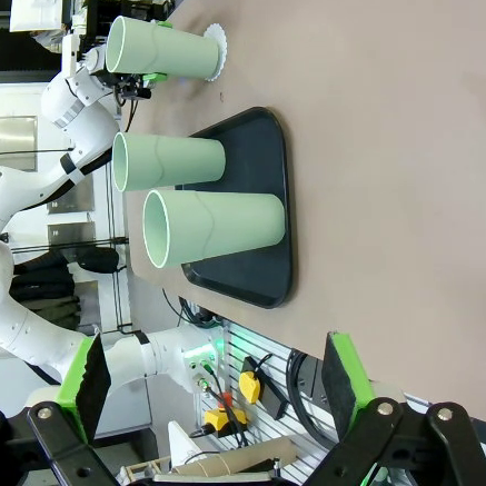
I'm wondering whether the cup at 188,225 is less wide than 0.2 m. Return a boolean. true
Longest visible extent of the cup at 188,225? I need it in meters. 0.171
